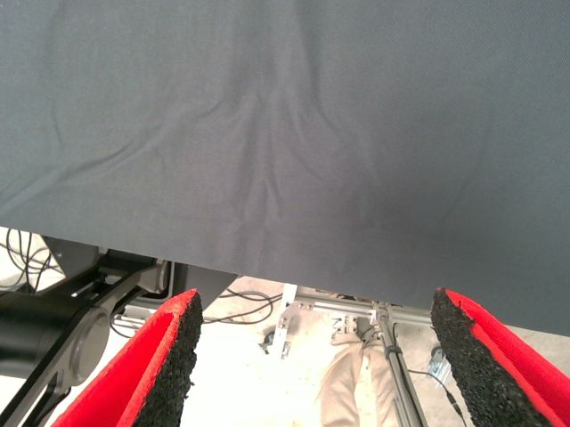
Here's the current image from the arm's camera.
How far off is pixel <487, 306> from whoever took this picture (centimetres)?
Answer:
30.5
what is distance of pixel <201, 180> to the camera
Report lengths in centimetres.
Answer:
26.4
Of the two, pixel <436, 213> and pixel <106, 273>, which one is farther back?
Answer:
pixel <106, 273>
Say how far pixel <201, 180> is from pixel <487, 306>. Report lengths in centimetres.
Answer:
27.1
Of pixel <192, 78> and pixel <166, 228>, which sits deeper in the scene?
Answer:
pixel <166, 228>
does pixel <520, 16> sit further than 10 cm away from the lens
Answer:
yes
Give the 3D distance separating pixel <166, 228> and pixel <520, 16>. Report lengths in centimetres.
Answer:
28.9
